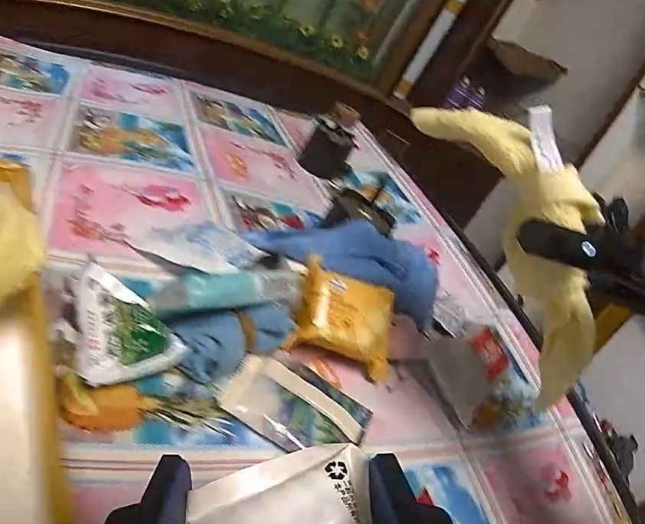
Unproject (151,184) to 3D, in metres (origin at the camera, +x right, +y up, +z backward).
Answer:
(-0.149, 0.072, -0.397)

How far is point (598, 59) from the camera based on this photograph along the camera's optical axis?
150.8cm

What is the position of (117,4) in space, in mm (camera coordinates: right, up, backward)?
(-544, 757, -1102)

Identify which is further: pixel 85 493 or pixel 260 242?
pixel 260 242

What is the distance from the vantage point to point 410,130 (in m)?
1.651

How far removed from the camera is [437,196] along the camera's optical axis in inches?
71.29

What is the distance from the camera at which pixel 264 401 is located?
0.820 feet

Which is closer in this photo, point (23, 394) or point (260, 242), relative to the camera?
point (23, 394)

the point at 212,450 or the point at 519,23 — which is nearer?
the point at 212,450

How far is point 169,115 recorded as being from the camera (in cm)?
54.6

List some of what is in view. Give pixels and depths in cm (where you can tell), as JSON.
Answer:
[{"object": "yellow-rimmed tray", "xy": [47, 378]}, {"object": "smaller rolled blue cloth", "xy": [223, 332], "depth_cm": 25.2}]

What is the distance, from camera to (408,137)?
166.4 centimetres

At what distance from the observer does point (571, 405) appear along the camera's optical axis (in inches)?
17.71

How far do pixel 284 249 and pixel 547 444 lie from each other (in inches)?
11.66

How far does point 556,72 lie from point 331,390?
189.4cm

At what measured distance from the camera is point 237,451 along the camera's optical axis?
23.1cm

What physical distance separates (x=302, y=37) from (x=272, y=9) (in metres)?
0.141

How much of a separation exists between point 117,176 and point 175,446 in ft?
0.857
